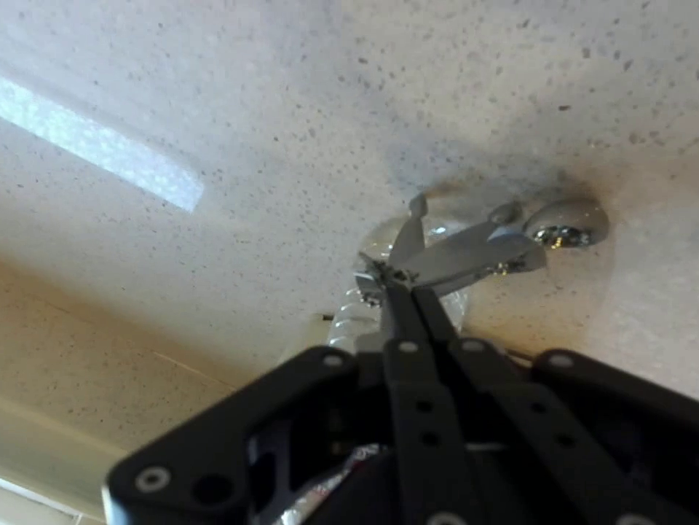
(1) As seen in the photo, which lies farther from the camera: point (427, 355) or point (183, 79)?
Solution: Point (183, 79)
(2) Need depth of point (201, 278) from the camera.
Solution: 41.3 centimetres
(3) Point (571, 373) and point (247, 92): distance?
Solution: 19.6 centimetres
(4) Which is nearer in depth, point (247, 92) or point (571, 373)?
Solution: Point (571, 373)
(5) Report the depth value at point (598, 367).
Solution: 12.4 centimetres
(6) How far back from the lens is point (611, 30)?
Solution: 19.1 centimetres
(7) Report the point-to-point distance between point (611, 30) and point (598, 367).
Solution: 12.7 centimetres
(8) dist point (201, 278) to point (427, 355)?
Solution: 31.8 centimetres
